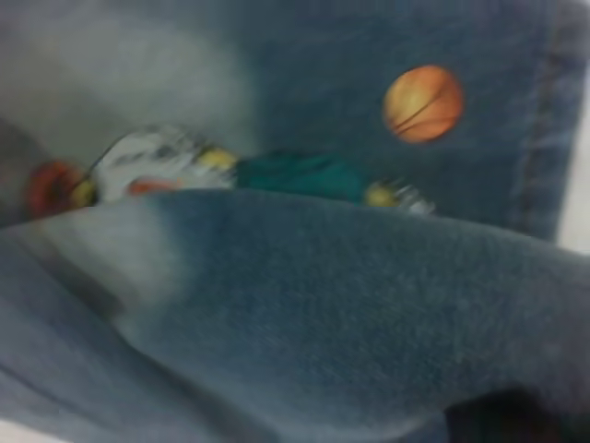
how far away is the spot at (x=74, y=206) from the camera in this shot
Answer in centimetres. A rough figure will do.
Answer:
23 centimetres
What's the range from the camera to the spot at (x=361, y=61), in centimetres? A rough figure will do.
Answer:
22 centimetres
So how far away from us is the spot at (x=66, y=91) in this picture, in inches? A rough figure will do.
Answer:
9 inches
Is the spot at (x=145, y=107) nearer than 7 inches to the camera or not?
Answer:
no
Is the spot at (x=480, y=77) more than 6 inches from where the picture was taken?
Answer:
yes
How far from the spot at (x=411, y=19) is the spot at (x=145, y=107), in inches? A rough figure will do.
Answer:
4 inches
